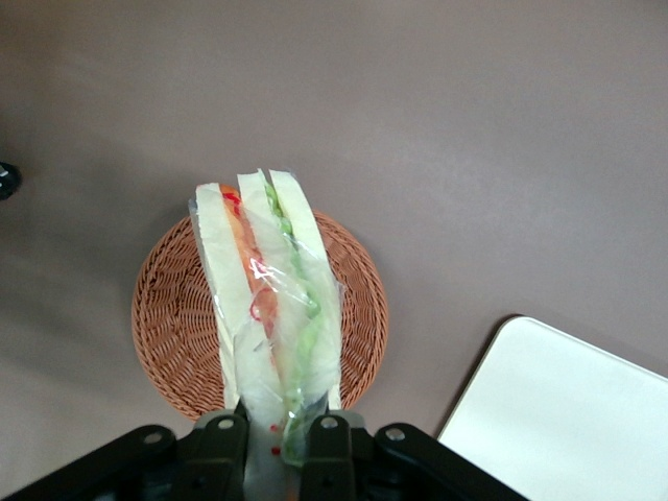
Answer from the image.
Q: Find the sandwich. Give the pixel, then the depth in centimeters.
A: (269, 314), 13 centimetres
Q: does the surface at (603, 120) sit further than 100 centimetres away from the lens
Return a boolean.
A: False
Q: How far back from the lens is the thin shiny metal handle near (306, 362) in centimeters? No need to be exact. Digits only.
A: Thin shiny metal handle not visible.
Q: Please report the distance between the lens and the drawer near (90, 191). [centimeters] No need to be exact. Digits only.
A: Not in view.
